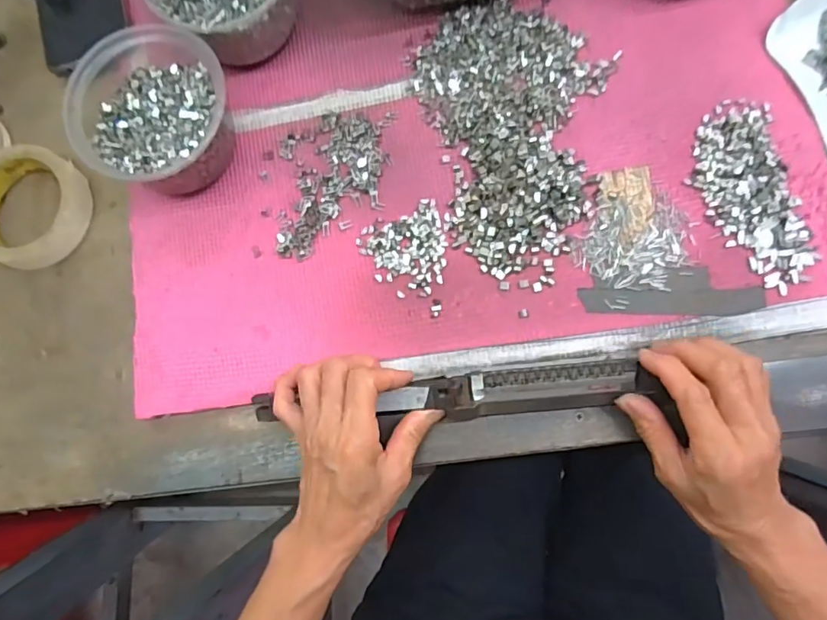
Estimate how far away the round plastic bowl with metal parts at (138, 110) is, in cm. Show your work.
Endpoints: (62, 118), (232, 118)
Actual span ≈ 12.9 cm
Span in the image = 232 − 62 = 170 px
Focal length ≈ 500 px
Distance from the camera = focal length × actual span ÷ span in the image = 500 × 12.9 ÷ 170 = 37.9 cm
